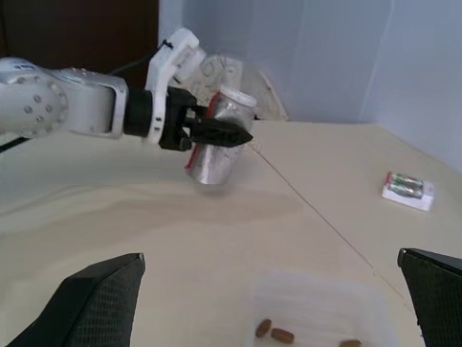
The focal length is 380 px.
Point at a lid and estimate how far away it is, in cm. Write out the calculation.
Position in the image: (228, 91)
Opposite edges: (220, 88), (256, 104)
Span in pixels = sqrt((256 - 220)^2 + (104 - 88)^2) = 39 px
Physical span ≈ 4.3 cm
Depth = focal length * physical span / span in pixels = 380 * 4.3 / 39 = 41.9 cm
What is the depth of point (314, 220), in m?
0.49
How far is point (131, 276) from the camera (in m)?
0.09
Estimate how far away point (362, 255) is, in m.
0.44
